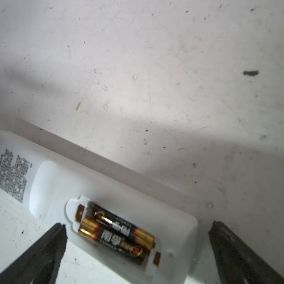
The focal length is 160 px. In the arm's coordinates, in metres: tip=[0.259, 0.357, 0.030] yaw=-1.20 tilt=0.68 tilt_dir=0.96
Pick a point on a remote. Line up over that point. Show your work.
Remote: at (59, 181)
Spot straight below the gripper: (137, 230)
Gap right in the image ≈ -0.062 m
Gap up in the image ≈ 0.023 m
Image right, in the arm's axes = (cos(yaw), sin(yaw)) = (cos(-1.20), sin(-1.20)) = (0.362, -0.932)
Image up, in the arm's axes = (-sin(yaw), cos(yaw)) = (0.932, 0.362)
Move = gap right × image right + gap up × image up = -0.062 × (0.362, -0.932) + 0.023 × (0.932, 0.362) = (-0.001, 0.066) m
Target = tip + move = (0.259, 0.357) + (-0.001, 0.066) = (0.258, 0.423) m
Length of the move = √((-0.001)² + 0.066²) = 0.066 m
Lined up before the move (within 0.02 m)? 0.066 ≥ 0.02, so no
